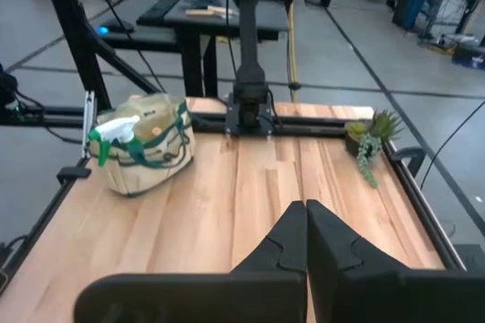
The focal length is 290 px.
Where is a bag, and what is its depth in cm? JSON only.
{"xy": [136, 169], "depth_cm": 53.3}
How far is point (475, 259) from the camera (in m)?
0.736
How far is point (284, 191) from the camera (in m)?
0.644
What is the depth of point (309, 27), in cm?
456.2
